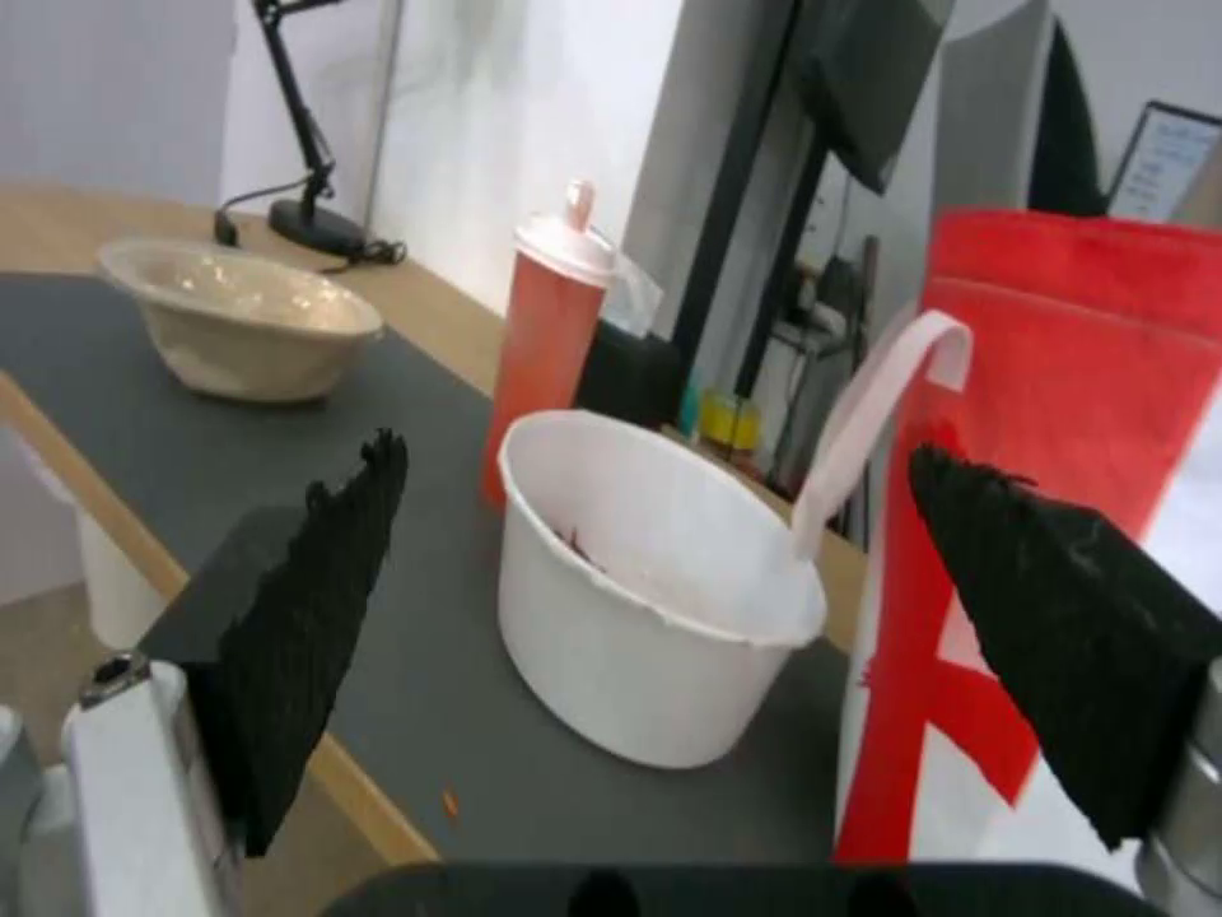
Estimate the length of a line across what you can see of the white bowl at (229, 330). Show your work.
Actual size ≈ 13.4 cm
Edge pixels: (214, 393), (249, 253)
Size in pixels = √((249 - 214)² + (393 - 253)²) = 144 px
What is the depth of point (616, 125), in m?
0.914
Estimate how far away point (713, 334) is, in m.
1.371
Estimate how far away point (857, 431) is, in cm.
29.2
